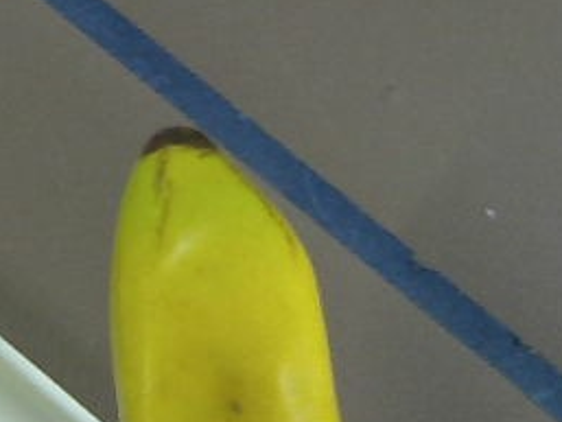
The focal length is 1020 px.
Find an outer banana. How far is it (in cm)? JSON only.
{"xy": [224, 372], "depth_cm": 15.0}
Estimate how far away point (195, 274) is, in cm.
15.5
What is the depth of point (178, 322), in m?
0.154
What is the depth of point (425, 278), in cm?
24.5
